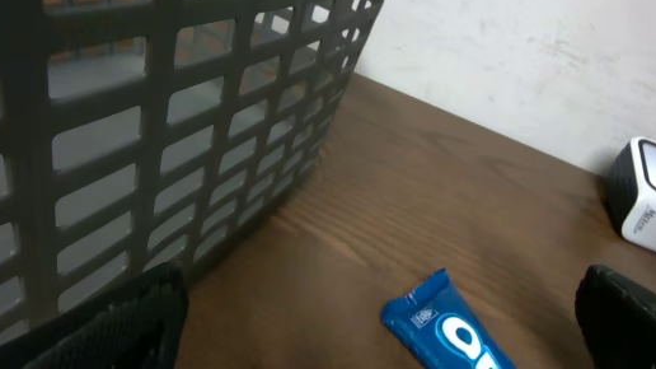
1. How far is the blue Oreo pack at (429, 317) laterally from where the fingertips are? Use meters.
0.034 meters to the right
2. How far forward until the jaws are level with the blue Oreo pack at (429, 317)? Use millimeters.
123 millimeters
